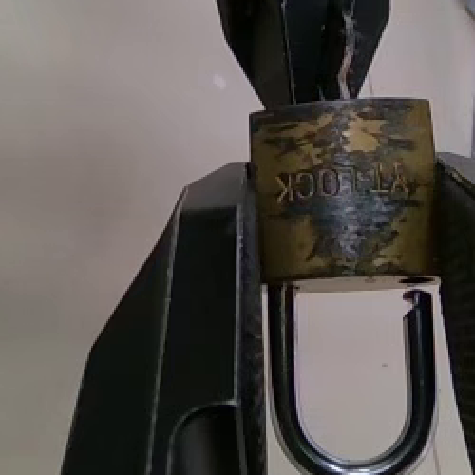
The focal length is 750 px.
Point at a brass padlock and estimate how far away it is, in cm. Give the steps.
Pixel: (341, 170)
Endpoints: (257, 194), (432, 194)
Apparent size = 432 - 257 = 175 px
True size ~ 2.2 cm
Distance from the camera = focal length * true size / apparent size = 750 * 2.2 / 175 = 9.4 cm
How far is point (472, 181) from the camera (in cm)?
8.5
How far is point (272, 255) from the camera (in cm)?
9.3
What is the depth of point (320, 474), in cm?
9.2
